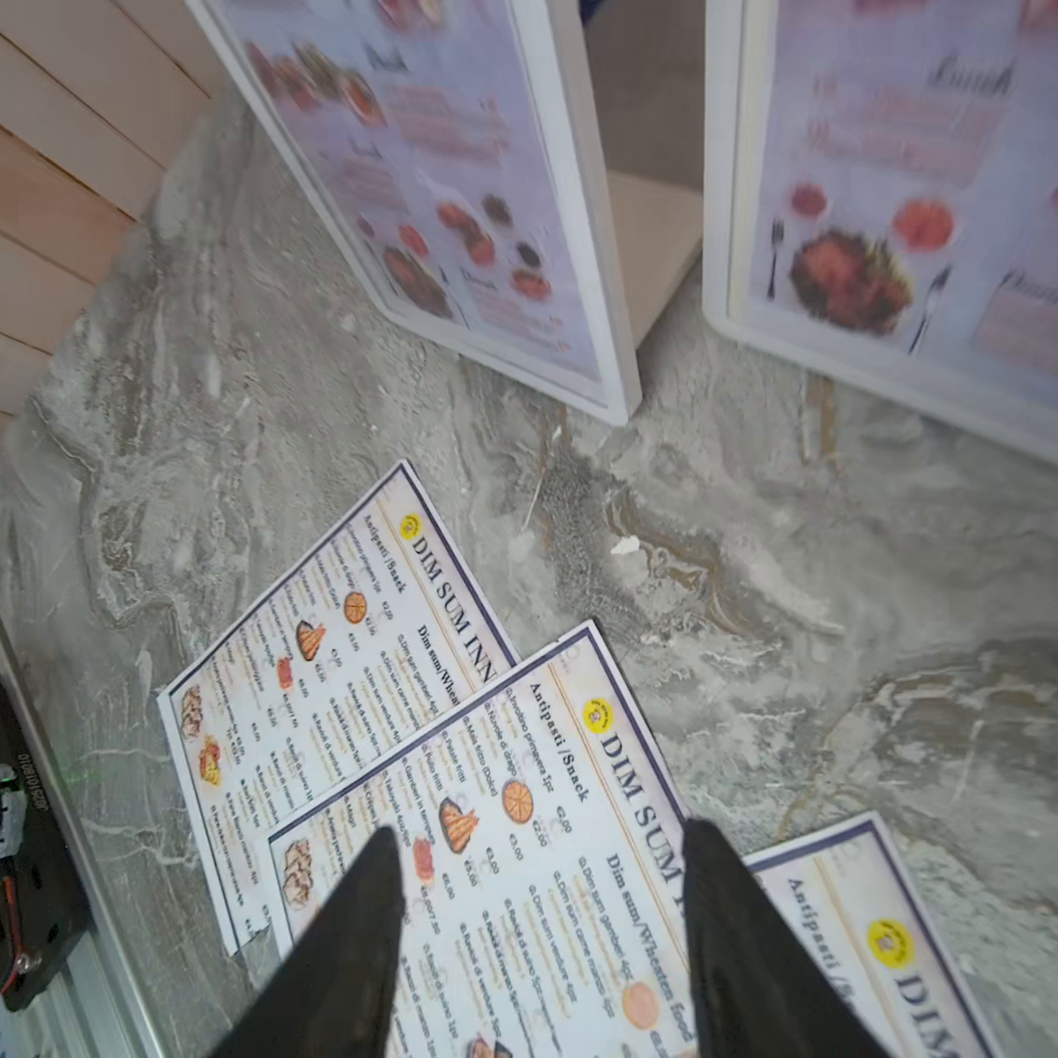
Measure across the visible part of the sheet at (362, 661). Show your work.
True size ~ 20.8 cm
Endpoints: (193, 831), (462, 562)
Apparent size = sqrt((462 - 193)**2 + (831 - 562)**2) = 380 px
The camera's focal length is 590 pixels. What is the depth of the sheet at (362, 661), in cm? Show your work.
Depth = focal length * true size / apparent size = 590 * 20.8 / 380 = 32.3 cm
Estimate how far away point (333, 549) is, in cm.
32.2
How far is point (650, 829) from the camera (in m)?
0.23
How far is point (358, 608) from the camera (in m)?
0.31
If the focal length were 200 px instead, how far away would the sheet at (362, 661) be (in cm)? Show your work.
Depth = focal length * true size / apparent size = 200 * 20.8 / 380 = 10.9 cm
